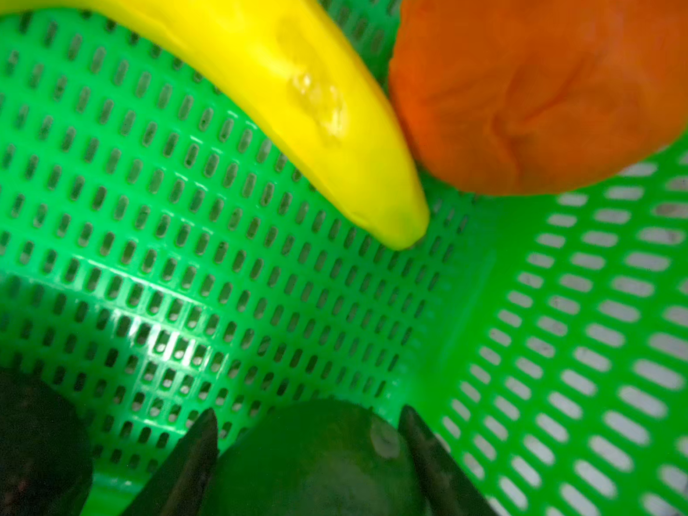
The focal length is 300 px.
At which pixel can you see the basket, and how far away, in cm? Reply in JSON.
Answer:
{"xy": [148, 322], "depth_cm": 9.1}

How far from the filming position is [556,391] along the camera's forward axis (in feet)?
0.316

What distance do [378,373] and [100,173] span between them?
0.384 feet

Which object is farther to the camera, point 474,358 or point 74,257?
point 474,358

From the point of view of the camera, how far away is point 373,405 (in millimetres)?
124

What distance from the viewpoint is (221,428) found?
10.5cm

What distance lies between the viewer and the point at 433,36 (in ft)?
0.211

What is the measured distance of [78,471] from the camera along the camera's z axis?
0.075 m

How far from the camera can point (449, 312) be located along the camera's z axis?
0.122m

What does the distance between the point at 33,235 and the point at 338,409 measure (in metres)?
0.101

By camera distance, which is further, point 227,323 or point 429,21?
point 227,323

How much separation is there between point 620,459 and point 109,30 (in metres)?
0.172

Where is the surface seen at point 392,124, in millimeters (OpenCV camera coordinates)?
(11, -30, 73)

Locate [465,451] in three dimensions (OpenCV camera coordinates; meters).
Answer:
(0.041, 0.063, 0.109)

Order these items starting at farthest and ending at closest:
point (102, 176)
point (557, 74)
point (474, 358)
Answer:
point (474, 358)
point (102, 176)
point (557, 74)

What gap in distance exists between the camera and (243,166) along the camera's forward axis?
9.2 cm

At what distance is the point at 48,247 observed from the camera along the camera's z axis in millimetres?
79

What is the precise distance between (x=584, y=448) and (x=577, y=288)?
42mm
